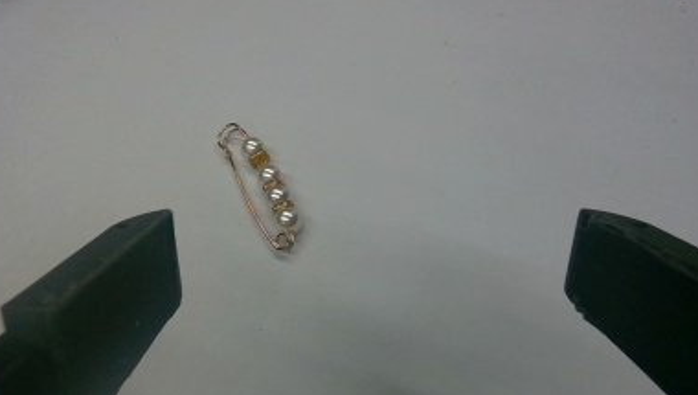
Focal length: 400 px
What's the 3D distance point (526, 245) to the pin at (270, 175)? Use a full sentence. The actual distance between point (526, 245) and the pin at (270, 175) is close to 0.114 meters.
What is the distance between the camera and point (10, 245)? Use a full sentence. Point (10, 245) is at a depth of 0.166 meters.
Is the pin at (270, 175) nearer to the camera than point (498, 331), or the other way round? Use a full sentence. Measured from the camera, the closer of point (498, 331) and the pin at (270, 175) is point (498, 331).
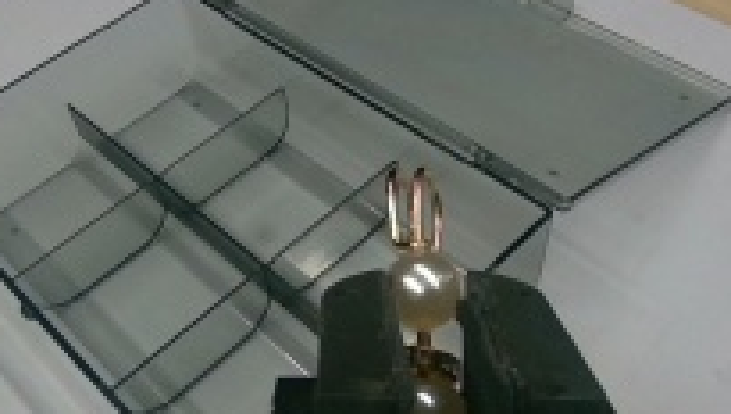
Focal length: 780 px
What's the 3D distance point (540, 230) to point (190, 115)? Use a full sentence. The actual distance between point (540, 230) and point (190, 115) is close to 0.169 meters.
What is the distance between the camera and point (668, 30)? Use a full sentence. Point (668, 30) is at a depth of 0.336 meters.
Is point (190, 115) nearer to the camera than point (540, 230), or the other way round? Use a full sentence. Measured from the camera, the closer of point (540, 230) and point (190, 115) is point (540, 230).
